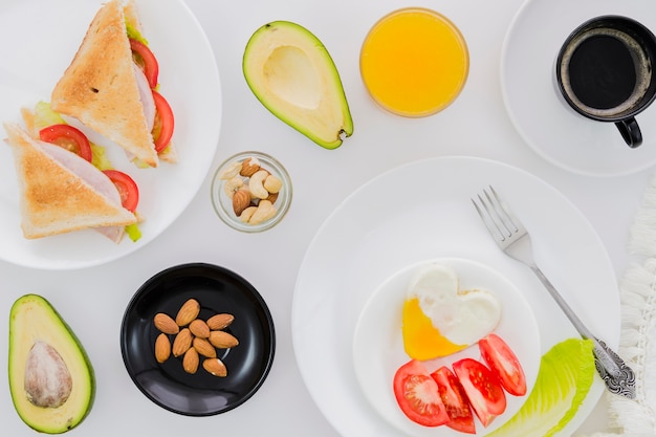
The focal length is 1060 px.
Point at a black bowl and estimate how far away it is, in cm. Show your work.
Location: (212, 303)
Opposite edges: (134, 296), (262, 383)
Size in the image = √((262 − 134)² + (383 − 296)²) = 155 px
Physical size ≈ 12.1 cm
Depth = focal length × physical size / size in the image = 1060 × 12.1 / 155 = 82.7 cm
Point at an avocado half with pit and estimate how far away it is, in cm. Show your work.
Location: (47, 368)
Opposite edges: (27, 295), (64, 431)
Size in the image = √((64 − 27)² + (431 − 295)²) = 141 px
Physical size ≈ 10.9 cm
Depth = focal length × physical size / size in the image = 1060 × 10.9 / 141 = 81.9 cm
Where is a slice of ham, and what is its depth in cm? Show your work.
Location: (89, 179)
Opposite edges: (44, 141), (124, 233)
Size in the image = √((124 − 44)² + (233 − 141)²) = 122 px
Physical size ≈ 9.1 cm
Depth = focal length × physical size / size in the image = 1060 × 9.1 / 122 = 79.1 cm
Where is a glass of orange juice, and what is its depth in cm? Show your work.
Location: (414, 62)
Opposite edges: (395, 113), (433, 11)
Size in the image = √((433 − 395)² + (113 − 11)²) = 109 px
Physical size ≈ 8.0 cm
Depth = focal length × physical size / size in the image = 1060 × 8.0 / 109 = 77.8 cm
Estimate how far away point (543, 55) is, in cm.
79.0
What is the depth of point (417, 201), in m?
0.80
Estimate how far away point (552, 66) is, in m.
0.79
